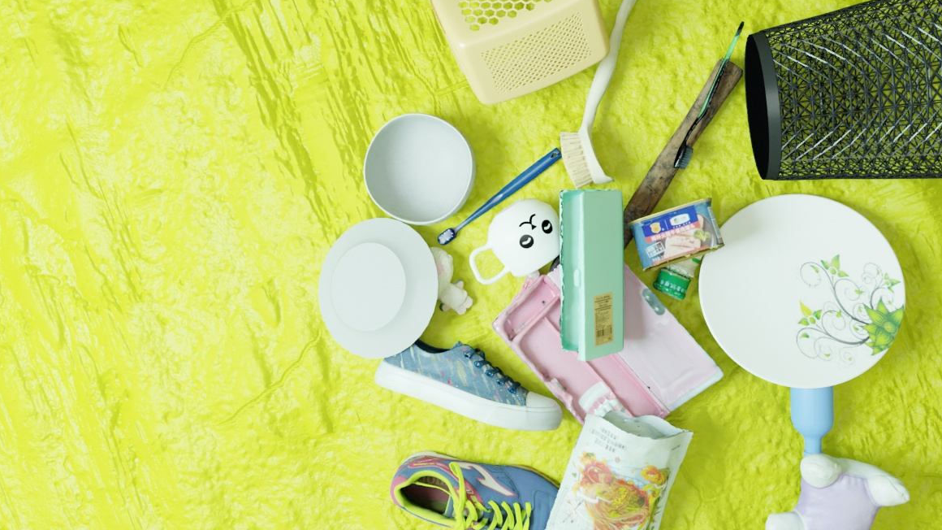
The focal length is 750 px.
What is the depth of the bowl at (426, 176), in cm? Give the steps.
Opposite edges: (363, 170), (475, 170)
Real size ≈ 13.7 cm
Size in the image = 475 − 363 = 112 px
Depth = focal length × real size / size in the image = 750 × 13.7 / 112 = 91.7 cm
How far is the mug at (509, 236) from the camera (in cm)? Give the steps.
Opposite edges: (470, 252), (559, 252)
Real size ≈ 10.5 cm
Size in the image = 559 − 470 = 89 px
Depth = focal length × real size / size in the image = 750 × 10.5 / 89 = 88.5 cm
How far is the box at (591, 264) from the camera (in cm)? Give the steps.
Opposite edges: (591, 189), (590, 360)
Real size ≈ 18.9 cm
Size in the image = √((591 − 590)² + (360 − 189)²) = 171 px
Depth = focal length × real size / size in the image = 750 × 18.9 / 171 = 82.9 cm
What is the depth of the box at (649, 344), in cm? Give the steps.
Opposite edges: (537, 276), (666, 416)
Real size ≈ 22.9 cm
Size in the image = √((666 − 537)² + (416 − 276)²) = 190 px
Depth = focal length × real size / size in the image = 750 × 22.9 / 190 = 90.4 cm
